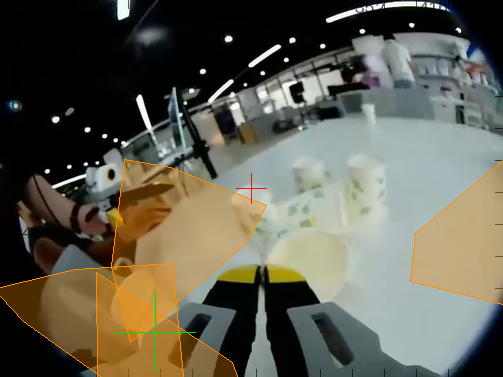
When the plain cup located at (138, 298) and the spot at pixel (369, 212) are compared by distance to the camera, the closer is the plain cup located at (138, 298).
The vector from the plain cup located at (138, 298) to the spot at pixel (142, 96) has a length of 4939 millimetres.
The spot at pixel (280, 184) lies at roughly 401 millimetres from the camera.
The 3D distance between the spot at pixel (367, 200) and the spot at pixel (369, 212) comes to 17 millimetres.
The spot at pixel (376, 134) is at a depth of 471 millimetres.
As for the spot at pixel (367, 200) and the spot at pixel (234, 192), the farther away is the spot at pixel (234, 192).
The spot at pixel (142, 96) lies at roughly 3056 millimetres from the camera.
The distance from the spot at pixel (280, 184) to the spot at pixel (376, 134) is 425 millimetres.
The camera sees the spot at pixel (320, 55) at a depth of 3761 millimetres.
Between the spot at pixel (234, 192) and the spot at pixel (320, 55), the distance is 5802 millimetres.
